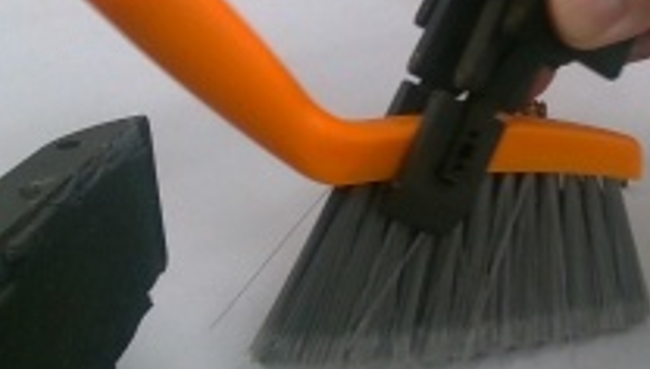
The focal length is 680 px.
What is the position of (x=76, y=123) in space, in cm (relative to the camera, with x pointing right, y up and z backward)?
(-11.0, 2.8, -32.1)

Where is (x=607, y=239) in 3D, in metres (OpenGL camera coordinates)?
(0.095, -0.019, -0.219)

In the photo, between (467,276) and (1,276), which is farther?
(467,276)

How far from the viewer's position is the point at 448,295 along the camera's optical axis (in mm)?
202

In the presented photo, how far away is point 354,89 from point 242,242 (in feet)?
0.428

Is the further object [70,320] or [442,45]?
[442,45]

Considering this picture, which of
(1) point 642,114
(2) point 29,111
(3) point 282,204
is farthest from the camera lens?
(1) point 642,114

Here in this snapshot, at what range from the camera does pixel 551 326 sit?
217 millimetres

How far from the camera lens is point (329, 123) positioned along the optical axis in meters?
0.190

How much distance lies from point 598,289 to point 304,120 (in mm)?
114

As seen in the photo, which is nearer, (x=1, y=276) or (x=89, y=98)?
(x=1, y=276)

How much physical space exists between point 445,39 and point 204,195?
12.4 cm

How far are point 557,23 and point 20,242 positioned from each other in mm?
136

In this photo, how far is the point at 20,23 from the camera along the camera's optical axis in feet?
1.277

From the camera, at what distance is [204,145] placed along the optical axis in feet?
1.033

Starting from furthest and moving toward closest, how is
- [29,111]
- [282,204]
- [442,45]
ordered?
[29,111] → [282,204] → [442,45]

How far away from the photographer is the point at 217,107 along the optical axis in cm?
18.2

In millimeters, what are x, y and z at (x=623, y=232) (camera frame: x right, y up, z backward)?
(101, -17, -221)

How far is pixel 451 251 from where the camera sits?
0.658 ft

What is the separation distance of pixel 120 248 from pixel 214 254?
0.179m

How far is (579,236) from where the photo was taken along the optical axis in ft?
0.707

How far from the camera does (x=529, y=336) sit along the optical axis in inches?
8.53

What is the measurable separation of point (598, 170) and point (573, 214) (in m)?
0.016
